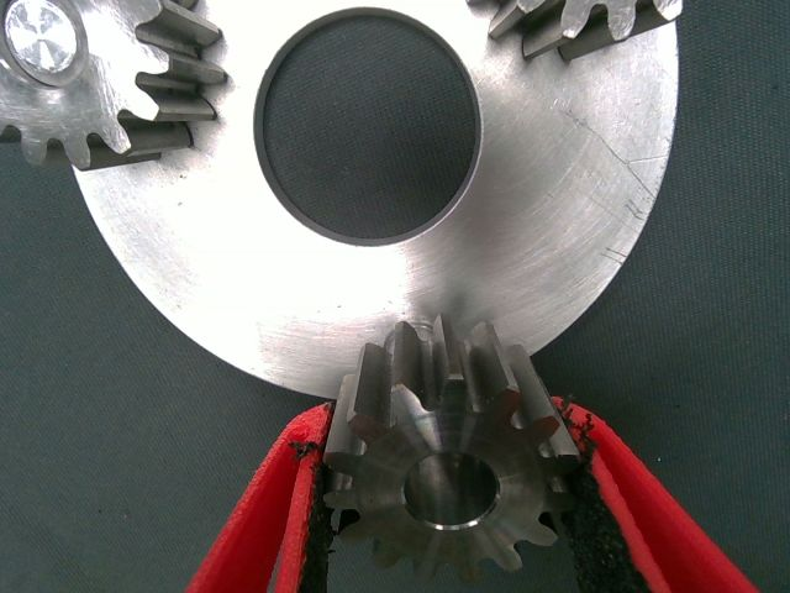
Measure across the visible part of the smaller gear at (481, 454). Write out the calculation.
True size ≈ 3.9 cm
Endpoints: (333, 426), (567, 471)
Apparent size = sqrt((567 - 333)^2 + (471 - 426)^2) = 238 px
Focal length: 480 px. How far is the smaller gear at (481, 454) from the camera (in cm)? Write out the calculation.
Distance from the camera = focal length * true size / apparent size = 480 * 3.9 / 238 = 7.9 cm
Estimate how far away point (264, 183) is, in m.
0.109
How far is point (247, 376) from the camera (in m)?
0.131
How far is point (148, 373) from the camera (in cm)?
13.2
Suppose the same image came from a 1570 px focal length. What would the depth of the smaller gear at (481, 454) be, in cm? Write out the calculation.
Distance from the camera = focal length * true size / apparent size = 1570 * 3.9 / 238 = 25.7 cm
